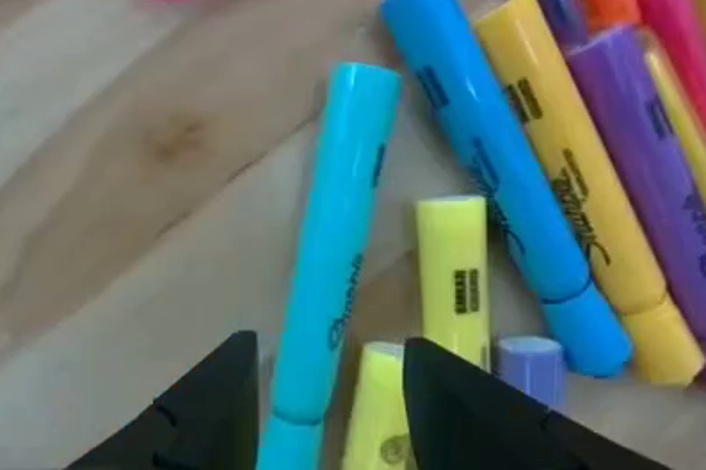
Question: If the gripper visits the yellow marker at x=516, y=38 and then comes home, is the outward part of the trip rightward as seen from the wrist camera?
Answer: yes

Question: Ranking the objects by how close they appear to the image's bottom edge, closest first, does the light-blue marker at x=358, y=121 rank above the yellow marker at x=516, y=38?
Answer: yes

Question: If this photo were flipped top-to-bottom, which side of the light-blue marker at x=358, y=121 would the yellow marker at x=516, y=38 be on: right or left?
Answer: right

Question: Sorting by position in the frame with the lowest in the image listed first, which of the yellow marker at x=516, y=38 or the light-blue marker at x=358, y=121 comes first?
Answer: the light-blue marker

